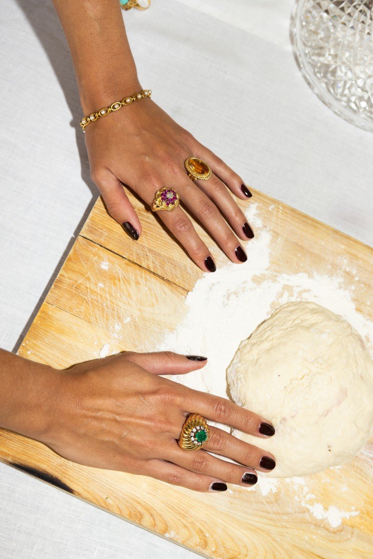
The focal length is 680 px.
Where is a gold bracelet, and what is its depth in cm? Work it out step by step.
Position in the image: (114, 107)
Edge pixels: (80, 123), (151, 90)
Size in the image = √((151 - 80)² + (123 - 90)²) = 78 px
Actual size ≈ 6.2 cm
Depth = focal length · actual size / size in the image = 680 · 6.2 / 78 = 54.1 cm
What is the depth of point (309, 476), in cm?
51.2
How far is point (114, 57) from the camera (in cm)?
53.7
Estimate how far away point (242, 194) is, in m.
0.55
